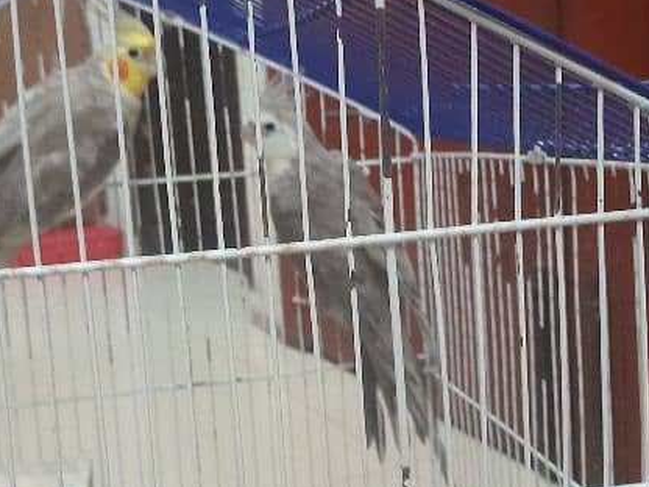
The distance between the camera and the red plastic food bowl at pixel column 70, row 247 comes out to ninety-eight centimetres.
